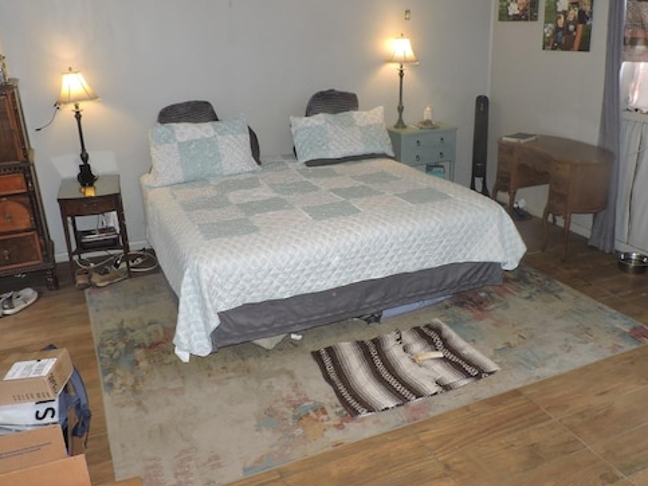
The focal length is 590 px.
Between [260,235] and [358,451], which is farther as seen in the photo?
[260,235]

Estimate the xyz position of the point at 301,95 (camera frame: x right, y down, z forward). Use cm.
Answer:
(-18, -120, 482)

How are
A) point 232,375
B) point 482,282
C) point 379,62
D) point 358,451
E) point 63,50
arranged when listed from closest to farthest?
1. point 358,451
2. point 232,375
3. point 482,282
4. point 63,50
5. point 379,62

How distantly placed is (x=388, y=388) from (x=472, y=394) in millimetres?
401

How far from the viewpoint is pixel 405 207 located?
3.35 meters

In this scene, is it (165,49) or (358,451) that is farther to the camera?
(165,49)

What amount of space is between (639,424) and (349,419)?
1.26 metres

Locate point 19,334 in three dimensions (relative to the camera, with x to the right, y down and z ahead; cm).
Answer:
(-175, 53, 348)

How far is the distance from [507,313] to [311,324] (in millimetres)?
1200

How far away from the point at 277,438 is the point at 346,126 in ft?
8.50

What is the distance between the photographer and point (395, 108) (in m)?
5.18

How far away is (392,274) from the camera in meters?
3.21

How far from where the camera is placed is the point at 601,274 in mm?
3898

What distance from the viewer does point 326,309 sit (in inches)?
124

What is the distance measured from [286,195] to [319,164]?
733 millimetres

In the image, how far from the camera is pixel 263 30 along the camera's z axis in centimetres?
457

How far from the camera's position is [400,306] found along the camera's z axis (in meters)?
3.43

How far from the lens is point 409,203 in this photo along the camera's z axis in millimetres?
3415

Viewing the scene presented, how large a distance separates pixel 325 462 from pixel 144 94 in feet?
10.3

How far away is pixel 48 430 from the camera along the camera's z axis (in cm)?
211

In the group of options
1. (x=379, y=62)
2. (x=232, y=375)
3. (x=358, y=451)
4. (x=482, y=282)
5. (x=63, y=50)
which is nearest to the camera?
(x=358, y=451)

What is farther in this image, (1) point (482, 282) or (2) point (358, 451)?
(1) point (482, 282)

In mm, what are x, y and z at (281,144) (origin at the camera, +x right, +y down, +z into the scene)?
(-349, -810, 4857)
